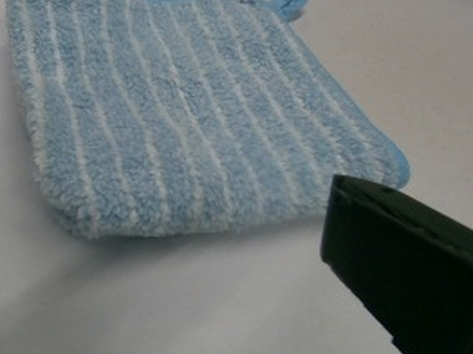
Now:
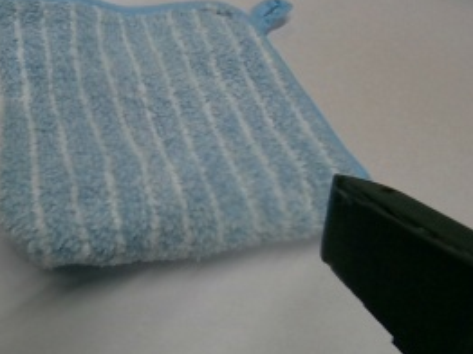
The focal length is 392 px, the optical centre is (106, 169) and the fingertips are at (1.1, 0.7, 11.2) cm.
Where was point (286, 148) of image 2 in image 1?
[318, 125]
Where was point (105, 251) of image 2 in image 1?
[151, 220]
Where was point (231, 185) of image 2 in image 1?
[268, 159]
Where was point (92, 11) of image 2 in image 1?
out of view
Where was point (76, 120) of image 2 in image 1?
[112, 97]
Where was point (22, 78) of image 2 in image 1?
[56, 59]
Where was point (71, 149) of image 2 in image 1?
[110, 123]
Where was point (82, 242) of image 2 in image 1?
[129, 210]
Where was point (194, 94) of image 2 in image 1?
[223, 76]
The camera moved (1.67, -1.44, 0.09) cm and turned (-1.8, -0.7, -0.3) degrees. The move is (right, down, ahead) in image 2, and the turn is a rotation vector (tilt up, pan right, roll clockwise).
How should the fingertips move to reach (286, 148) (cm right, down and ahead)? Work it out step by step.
In image 1: (318, 125)
Lens distortion: small
With the camera's turn undone = (318, 125) rotated by (1.8, 0.7, 0.3) degrees = (325, 113)
Parallax in x = 325 - 286 = 39 px
Pixels from centre = 325 - 106 = 219 px
Depth = (focal length * move right - pixels from centre * move ahead) / parallax = (392 * 1.67 - 219 * 0.09) / 39 = (654.64 - 19.71) / 39 = 634.93 / 39 = 16.3 cm
Right of the camera = (x - centre x) * depth / focal length = (286 - 106) * 16.3 / 392 = 7.5 cm
Down from the camera = (y - centre y) * depth / focal length = (148 - 169) * 16.3 / 392 = -0.9 cm
Offset = (right, down, depth) - fingertips = (7.5, -0.9, 16.3) - (1.1, 0.7, 11.2) = (6.4, -1.6, 5.1) cm
Between the fingers? no
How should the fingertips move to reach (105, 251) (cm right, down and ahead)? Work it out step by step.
In image 1: (151, 220)
Lens distortion: small
With the camera's turn undone = (151, 220) rotated by (1.8, 0.7, 0.3) degrees = (155, 208)
Parallax in x = 155 - 105 = 50 px
Pixels from centre = 155 - 106 = 49 px
Depth = (focal length * move right - pixels from centre * move ahead) / parallax = (392 * 1.67 - 49 * 0.09) / 50 = (654.64 - 4.41) / 50 = 650.23 / 50 = 13.0 cm
Right of the camera = (x - centre x) * depth / focal length = (105 - 106) * 13.0 / 392 = 0.0 cm
Down from the camera = (y - centre y) * depth / focal length = (251 - 169) * 13.0 / 392 = 2.7 cm
Offset = (right, down, depth) - fingertips = (0.0, 2.7, 13.0) - (1.1, 0.7, 11.2) = (-1.1, 2.0, 1.8) cm
Between the fingers? no
